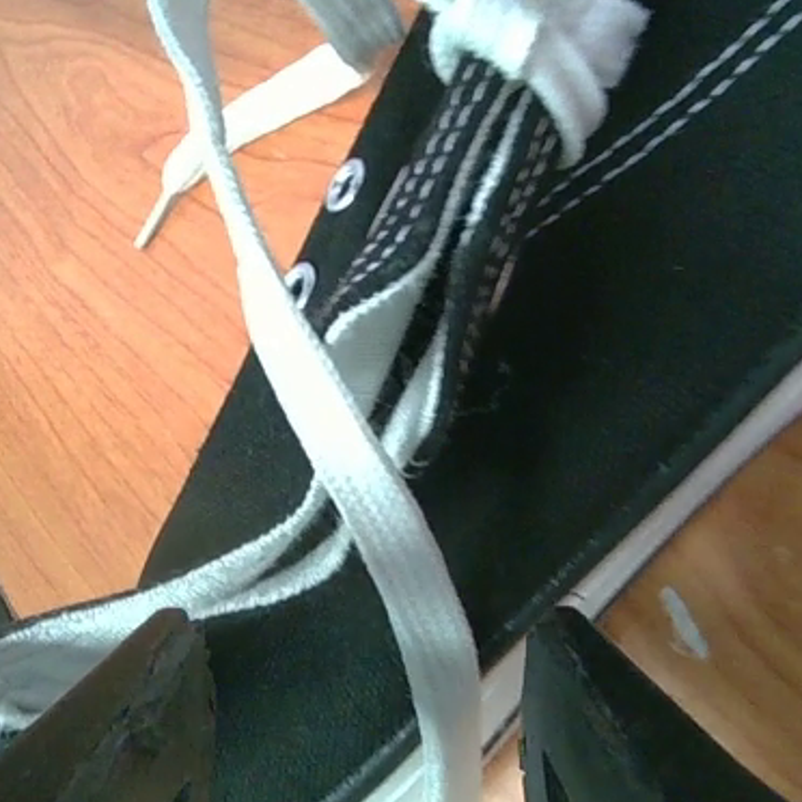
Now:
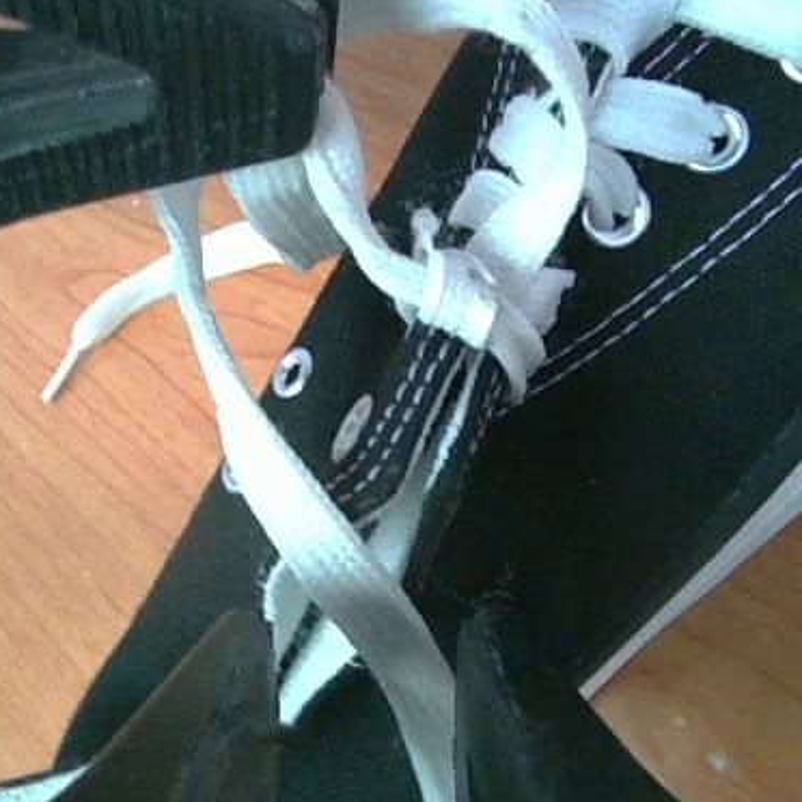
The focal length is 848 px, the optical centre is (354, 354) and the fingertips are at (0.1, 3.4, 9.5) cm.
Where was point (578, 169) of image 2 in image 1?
out of view
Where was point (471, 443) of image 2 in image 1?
[513, 193]
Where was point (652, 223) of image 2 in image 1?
out of view
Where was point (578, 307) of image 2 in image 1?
[652, 73]
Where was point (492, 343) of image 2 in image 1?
[533, 69]
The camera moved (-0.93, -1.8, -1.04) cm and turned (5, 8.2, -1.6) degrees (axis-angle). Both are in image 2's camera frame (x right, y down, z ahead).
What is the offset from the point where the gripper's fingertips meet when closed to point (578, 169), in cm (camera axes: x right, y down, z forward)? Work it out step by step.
Match in image 1: out of view, so can't triangulate
Depth by eye ≈ 9.8 cm
Right of the camera = (x − centre x) × depth / focal length = (578 − 354) × 9.8 / 848 = 2.6 cm
Down from the camera = (y − centre y) × depth / focal length = (169 − 354) × 9.8 / 848 = -2.1 cm
From the fingertips = (right, down, depth) − fingertips = (2.6, -2.1, 9.8) − (0.1, 3.4, 9.5) = (2.5, -5.5, 0.3) cm
Between the fingers? no
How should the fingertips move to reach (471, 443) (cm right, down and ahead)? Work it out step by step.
Match in image 1: (513, 193)
Lens distortion: small
Corrected for the turn = (513, 193) rotated by (-5, -8.2, 1.6) degrees = (392, 273)
Parallax in y = 273 − 443 = -170 px
Pixels from centre = 273 − 354 = -81 px
Depth = (focal length × move down − pixels from centre × move ahead) / parallax = (848 × (-1.8) − (-81) × (-1.04)) / (-170) = (-1526.4 − 84.24) / (-170) = -1610.64 / (-170) = 9.5 cm
Right of the camera = (x − centre x) × depth / focal length = (471 − 354) × 9.5 / 848 = 1.3 cm
Down from the camera = (y − centre y) × depth / focal length = (443 − 354) × 9.5 / 848 = 1.0 cm
From the fingertips = (right, down, depth) − fingertips = (1.3, 1.0, 9.5) − (0.1, 3.4, 9.5) = (1.2, -2.4, 0.0) cm
Between the fingers? no
